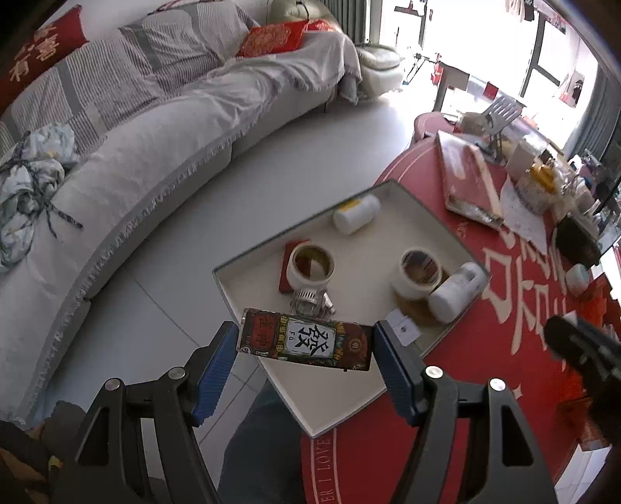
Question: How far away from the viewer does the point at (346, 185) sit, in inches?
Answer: 39.9

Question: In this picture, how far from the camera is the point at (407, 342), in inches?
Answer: 8.6

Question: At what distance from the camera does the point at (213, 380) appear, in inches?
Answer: 3.0

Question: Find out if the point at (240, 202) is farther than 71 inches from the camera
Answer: No

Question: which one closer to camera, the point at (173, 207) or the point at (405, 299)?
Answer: point at (405, 299)

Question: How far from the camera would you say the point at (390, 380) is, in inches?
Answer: 3.2

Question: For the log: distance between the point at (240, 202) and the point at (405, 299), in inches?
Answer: 33.6

